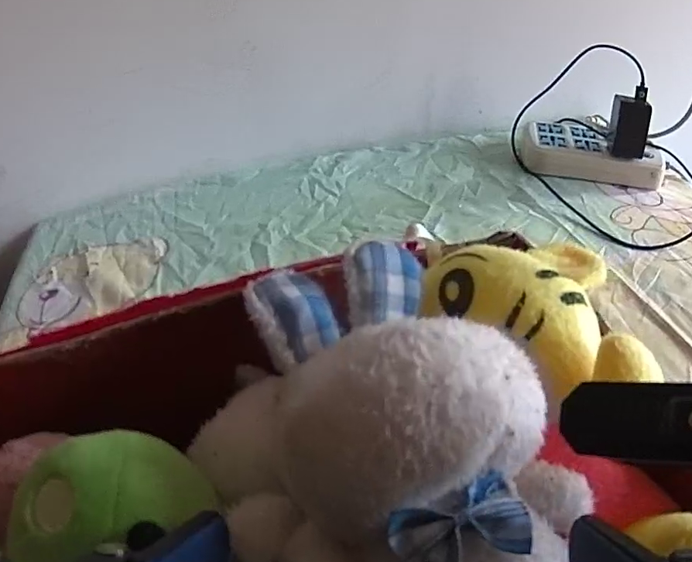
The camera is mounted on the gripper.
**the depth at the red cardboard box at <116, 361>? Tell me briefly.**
244mm or so.

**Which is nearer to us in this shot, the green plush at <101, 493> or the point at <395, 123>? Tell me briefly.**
The nearer one is the green plush at <101, 493>.

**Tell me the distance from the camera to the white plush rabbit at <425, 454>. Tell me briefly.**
It's roughly 132mm from the lens.

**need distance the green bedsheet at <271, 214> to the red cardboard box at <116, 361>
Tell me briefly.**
Around 340mm.

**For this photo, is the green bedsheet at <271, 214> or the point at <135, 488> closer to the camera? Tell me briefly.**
The point at <135, 488> is closer to the camera.

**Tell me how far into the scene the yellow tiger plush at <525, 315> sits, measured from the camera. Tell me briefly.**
Maybe 197mm.

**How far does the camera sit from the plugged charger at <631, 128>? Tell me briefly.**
I'd say 556mm.

